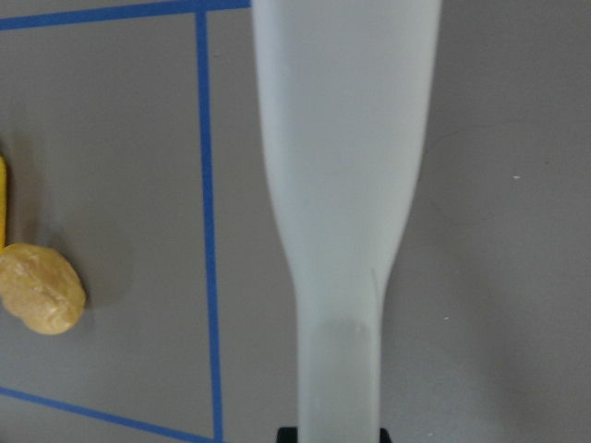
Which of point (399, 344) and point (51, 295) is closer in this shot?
point (399, 344)

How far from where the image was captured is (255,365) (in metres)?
0.39

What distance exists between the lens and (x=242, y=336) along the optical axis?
384mm

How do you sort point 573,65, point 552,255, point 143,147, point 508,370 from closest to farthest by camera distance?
point 573,65
point 552,255
point 508,370
point 143,147

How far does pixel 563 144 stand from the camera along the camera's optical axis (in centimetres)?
27.7

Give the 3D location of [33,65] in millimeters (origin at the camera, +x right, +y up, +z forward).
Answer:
(-241, 142, 390)

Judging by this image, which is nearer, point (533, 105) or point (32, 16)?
point (533, 105)

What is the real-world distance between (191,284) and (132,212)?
8.6 centimetres

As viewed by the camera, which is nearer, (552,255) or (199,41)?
(552,255)

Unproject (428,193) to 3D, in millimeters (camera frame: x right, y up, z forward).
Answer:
(96, 19, 310)

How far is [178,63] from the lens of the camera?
34.7cm

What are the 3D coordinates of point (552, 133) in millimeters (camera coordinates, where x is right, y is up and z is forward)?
(167, 57, 278)

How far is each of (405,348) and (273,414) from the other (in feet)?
0.47

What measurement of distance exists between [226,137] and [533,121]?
223 millimetres

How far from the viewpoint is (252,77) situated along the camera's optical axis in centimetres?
33.1

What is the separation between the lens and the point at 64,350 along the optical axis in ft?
1.49

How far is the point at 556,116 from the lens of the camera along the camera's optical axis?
10.83 inches

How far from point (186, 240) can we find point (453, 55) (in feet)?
0.85

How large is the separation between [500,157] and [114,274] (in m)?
0.35

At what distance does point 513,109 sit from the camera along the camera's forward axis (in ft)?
0.92

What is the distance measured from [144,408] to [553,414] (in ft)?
1.22

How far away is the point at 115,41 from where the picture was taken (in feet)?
1.18

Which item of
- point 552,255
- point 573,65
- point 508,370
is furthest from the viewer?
point 508,370
